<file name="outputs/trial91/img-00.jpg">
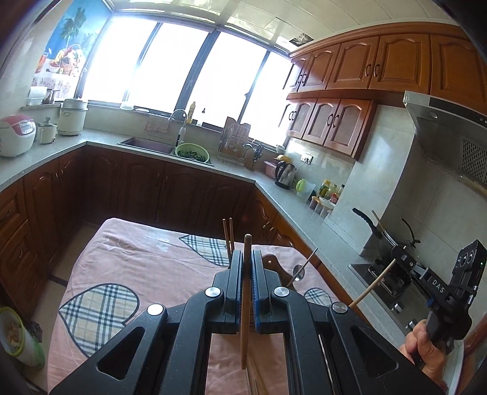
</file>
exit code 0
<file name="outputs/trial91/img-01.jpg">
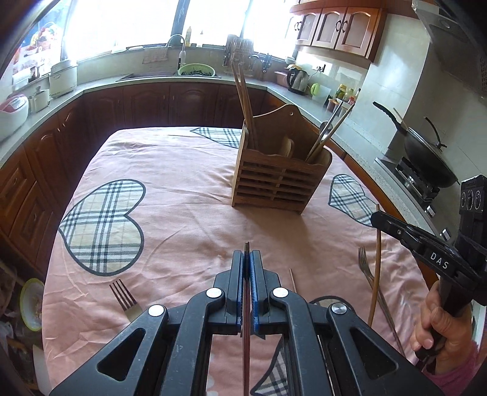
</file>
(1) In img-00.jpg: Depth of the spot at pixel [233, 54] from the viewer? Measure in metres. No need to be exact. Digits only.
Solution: 1.6
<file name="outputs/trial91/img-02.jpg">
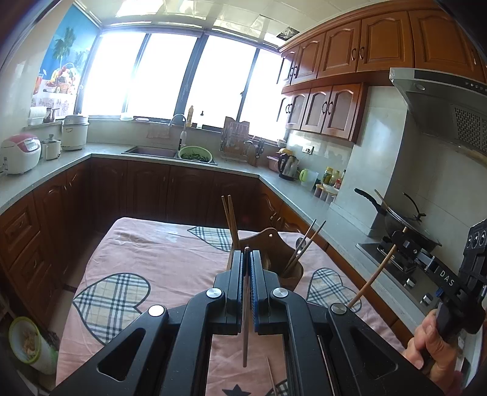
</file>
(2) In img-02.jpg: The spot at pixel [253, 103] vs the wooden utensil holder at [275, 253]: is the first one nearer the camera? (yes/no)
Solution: no
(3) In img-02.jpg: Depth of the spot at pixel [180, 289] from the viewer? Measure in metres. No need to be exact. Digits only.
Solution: 0.4
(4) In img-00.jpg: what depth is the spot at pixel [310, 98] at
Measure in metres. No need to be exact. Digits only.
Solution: 1.6
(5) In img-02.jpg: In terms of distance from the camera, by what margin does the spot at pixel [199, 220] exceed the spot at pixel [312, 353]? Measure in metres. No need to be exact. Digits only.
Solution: 1.6
